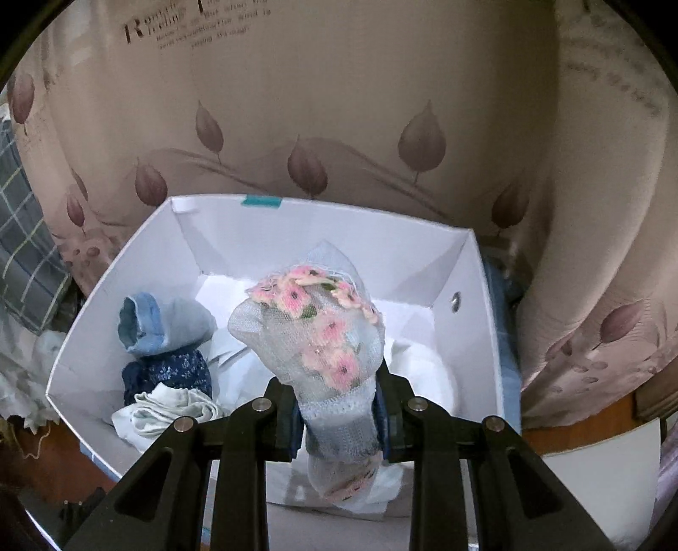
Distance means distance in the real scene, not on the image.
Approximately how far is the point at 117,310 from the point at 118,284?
0.022 metres

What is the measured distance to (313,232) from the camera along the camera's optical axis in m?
0.228

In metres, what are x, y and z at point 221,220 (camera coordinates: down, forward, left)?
(-0.066, 0.232, 0.114)

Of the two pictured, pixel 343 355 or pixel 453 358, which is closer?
pixel 343 355

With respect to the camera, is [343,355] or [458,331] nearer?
[343,355]

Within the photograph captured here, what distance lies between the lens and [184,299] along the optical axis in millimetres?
215

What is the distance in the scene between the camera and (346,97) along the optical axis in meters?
0.221

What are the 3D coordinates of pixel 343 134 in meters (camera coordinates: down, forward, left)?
(-0.177, 0.265, -0.006)

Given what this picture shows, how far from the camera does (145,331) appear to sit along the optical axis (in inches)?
6.57

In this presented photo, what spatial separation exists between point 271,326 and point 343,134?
26.3cm

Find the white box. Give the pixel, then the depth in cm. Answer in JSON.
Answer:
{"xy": [483, 296], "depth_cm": 15.6}

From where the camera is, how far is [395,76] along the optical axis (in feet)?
0.612

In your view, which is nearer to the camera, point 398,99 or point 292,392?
point 292,392

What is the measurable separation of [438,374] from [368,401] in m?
0.097

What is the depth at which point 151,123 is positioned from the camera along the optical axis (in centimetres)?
26.2

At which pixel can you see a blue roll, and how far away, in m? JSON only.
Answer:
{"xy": [158, 321], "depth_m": 0.173}

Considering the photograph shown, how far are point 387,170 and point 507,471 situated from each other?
0.313 metres

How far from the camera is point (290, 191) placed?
1.226 ft

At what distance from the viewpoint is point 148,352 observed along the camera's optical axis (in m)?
0.170
